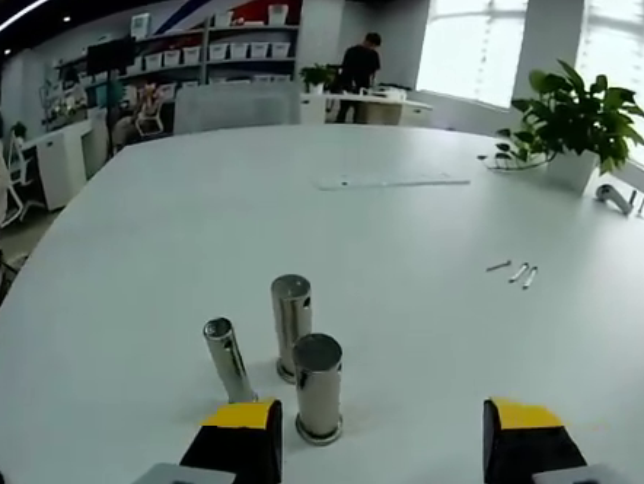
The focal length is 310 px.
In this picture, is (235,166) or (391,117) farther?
(391,117)

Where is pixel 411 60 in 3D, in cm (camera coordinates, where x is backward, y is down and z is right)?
(-371.6, -261.7, 114.0)

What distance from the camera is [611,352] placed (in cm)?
16.8

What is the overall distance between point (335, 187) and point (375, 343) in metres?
0.290

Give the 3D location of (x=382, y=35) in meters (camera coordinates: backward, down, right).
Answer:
(-4.263, -3.477, 0.827)

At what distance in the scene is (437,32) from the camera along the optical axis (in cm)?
312.8

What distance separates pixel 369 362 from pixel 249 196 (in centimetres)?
29.8

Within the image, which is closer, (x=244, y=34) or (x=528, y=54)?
(x=528, y=54)

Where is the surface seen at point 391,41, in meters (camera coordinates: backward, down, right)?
(-4.077, -3.217, 0.930)

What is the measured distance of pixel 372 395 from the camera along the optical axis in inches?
6.32

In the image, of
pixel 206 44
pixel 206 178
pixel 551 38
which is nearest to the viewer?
pixel 206 178

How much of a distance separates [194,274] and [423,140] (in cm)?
80.6

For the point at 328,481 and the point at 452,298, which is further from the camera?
the point at 452,298

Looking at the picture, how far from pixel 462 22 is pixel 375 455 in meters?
4.078

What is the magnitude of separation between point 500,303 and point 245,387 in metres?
0.215

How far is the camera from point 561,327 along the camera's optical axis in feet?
0.660

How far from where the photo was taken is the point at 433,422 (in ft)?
0.466

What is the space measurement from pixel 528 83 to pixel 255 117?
2.533 metres

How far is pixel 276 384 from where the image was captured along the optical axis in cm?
16.8

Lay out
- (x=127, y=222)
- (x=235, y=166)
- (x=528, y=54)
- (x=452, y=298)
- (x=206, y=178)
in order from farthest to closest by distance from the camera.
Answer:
1. (x=528, y=54)
2. (x=235, y=166)
3. (x=206, y=178)
4. (x=127, y=222)
5. (x=452, y=298)

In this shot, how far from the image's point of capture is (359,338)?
0.200m

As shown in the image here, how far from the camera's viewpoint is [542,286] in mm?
254

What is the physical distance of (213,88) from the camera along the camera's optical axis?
34.83 inches
